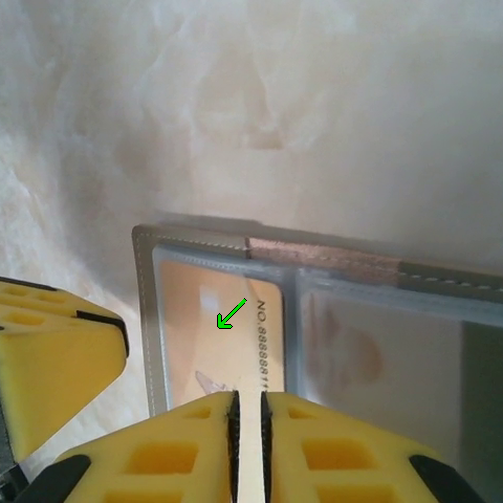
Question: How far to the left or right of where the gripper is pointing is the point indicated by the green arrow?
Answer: Just about 0.010 m to the left.

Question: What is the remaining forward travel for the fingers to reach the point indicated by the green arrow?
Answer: 0.039 m from the fingertips.

